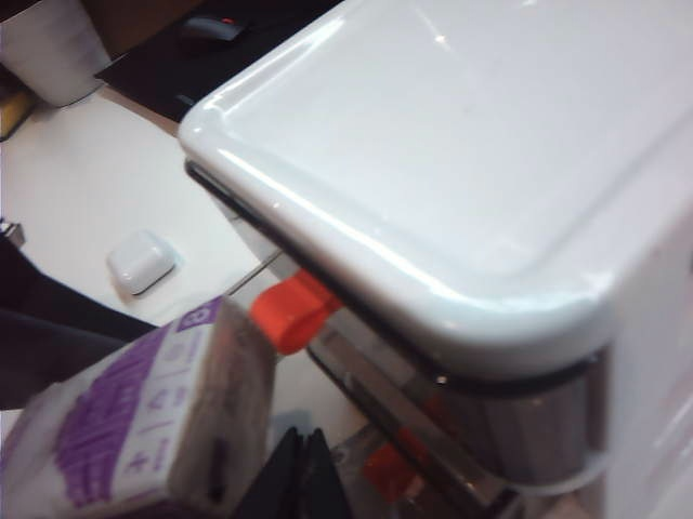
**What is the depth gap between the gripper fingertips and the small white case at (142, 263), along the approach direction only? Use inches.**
Around 9.6 inches to go.

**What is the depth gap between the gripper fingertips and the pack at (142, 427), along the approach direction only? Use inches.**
Around 0.3 inches to go.

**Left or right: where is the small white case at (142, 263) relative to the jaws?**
Left, I think.

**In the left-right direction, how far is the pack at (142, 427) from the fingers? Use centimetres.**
That's 3.6 centimetres to the left.

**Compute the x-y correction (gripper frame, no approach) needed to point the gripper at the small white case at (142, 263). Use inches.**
The gripper should go 6.0 inches to the left and 4.4 inches down.

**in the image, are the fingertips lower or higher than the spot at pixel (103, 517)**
The fingertips are higher in the image.

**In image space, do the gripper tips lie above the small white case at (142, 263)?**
No.

